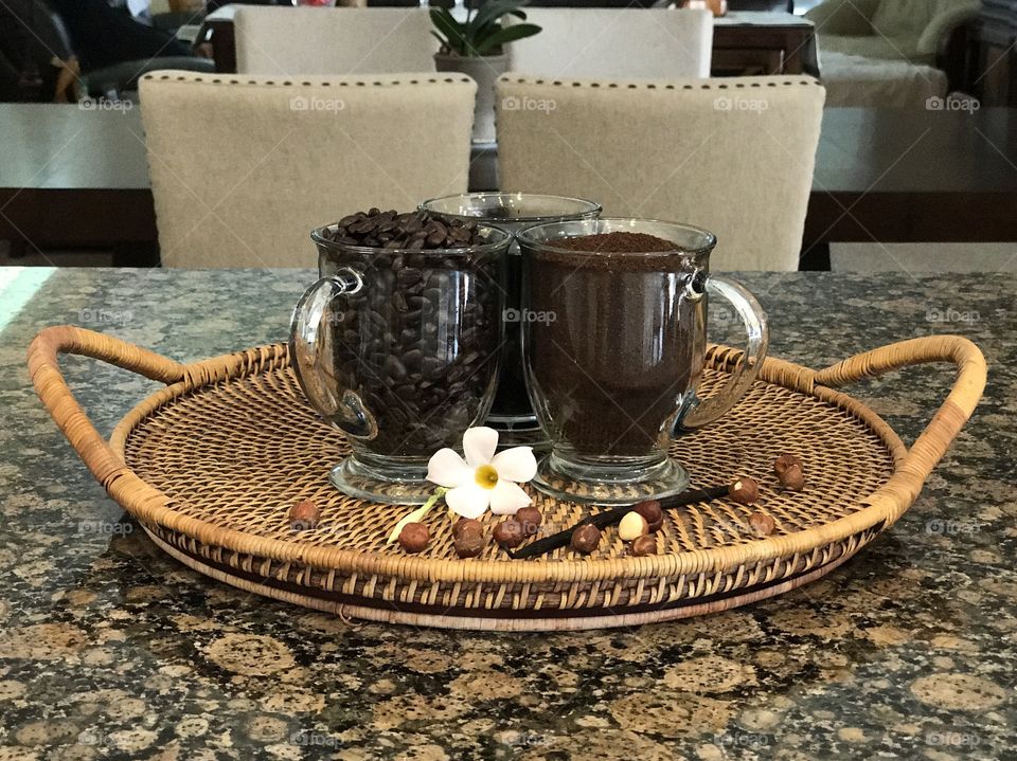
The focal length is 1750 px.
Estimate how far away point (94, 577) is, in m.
0.78
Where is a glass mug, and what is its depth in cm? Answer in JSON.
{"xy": [623, 357], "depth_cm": 80.6}
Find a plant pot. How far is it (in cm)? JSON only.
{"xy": [483, 87], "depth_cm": 253.0}
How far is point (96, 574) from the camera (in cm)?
77.8
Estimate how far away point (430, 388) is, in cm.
81.6
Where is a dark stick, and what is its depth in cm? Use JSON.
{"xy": [614, 518], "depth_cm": 78.8}
